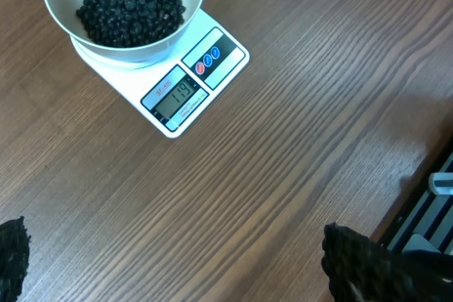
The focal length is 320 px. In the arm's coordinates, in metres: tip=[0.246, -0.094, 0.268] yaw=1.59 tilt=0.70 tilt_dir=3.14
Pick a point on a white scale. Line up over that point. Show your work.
White scale: at (172, 86)
Spot straight below the gripper: (176, 213)
Gap right in the image ≈ -0.007 m
Gap up in the image ≈ 0.148 m
Image right, in the arm's axes = (cos(yaw), sin(yaw)) = (cos(1.59), sin(1.59)) = (-0.019, 1.000)
Image up, in the arm's axes = (-sin(yaw), cos(yaw)) = (-1.000, -0.019)
Move = gap right * image right + gap up * image up = -0.007 * (-0.019, 1.000) + 0.148 * (-1.000, -0.019) = (-0.148, -0.010) m
New position = tip + move = (0.246, -0.094) + (-0.148, -0.010) = (0.098, -0.104) m
Distance to move = sqrt((-0.148)^2 + (-0.010)^2) = 0.148 m
Lined up already (within 0.02 m)? 0.148 >= 0.02, so no
